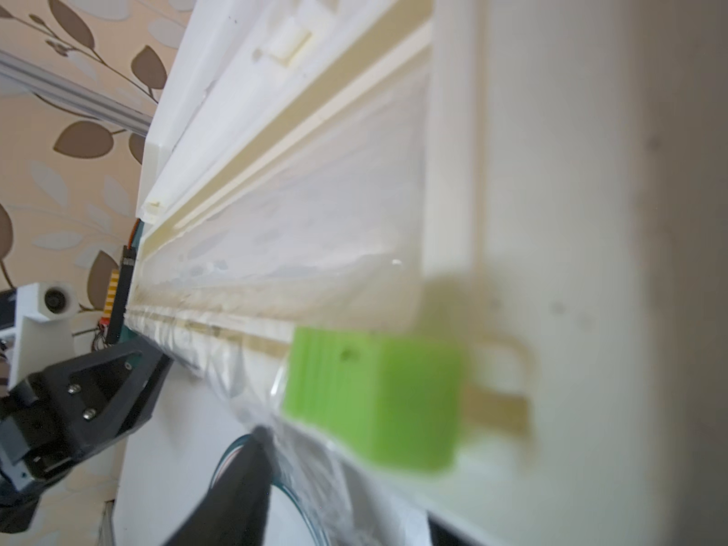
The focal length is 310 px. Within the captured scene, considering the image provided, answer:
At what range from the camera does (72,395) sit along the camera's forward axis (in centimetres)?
23.2

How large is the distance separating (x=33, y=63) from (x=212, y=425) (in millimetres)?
713

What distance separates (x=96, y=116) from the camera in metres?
0.597

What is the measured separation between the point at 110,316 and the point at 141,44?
1.310 feet

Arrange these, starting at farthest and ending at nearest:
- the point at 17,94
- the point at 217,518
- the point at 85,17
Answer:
the point at 17,94 > the point at 85,17 > the point at 217,518

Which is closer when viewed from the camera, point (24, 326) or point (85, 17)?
point (24, 326)

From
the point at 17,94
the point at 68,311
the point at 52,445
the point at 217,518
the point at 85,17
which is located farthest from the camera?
the point at 17,94

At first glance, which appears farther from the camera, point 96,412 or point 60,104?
point 60,104

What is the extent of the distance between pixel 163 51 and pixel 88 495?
2.569 ft

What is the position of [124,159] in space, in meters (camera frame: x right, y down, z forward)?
(-0.532, -0.235, 0.635)

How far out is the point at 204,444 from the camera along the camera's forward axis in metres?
0.257

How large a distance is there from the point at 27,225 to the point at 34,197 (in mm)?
53

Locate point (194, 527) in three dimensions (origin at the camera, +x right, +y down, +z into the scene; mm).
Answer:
(-35, 48, 60)

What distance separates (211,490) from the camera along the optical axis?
6.9 cm

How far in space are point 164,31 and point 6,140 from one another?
0.395m

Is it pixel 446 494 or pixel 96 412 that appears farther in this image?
pixel 96 412

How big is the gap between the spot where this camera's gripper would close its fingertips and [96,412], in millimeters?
266

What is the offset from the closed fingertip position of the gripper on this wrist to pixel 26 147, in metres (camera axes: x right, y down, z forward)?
(-0.636, -0.272, 0.433)

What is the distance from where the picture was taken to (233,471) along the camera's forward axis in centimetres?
7.3

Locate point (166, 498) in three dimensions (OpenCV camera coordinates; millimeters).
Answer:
(-212, 224, 313)

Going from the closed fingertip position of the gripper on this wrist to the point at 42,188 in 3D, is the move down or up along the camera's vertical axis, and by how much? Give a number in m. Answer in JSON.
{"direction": "up", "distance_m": 0.202}

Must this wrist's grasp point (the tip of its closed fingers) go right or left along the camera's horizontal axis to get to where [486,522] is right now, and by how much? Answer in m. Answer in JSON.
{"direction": "right", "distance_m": 0.035}

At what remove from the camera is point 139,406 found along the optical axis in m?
0.260

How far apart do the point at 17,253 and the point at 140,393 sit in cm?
53.2

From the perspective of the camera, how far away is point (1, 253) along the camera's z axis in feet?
1.652

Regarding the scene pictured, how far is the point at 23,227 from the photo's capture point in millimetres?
524

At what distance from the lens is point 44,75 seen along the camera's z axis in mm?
523
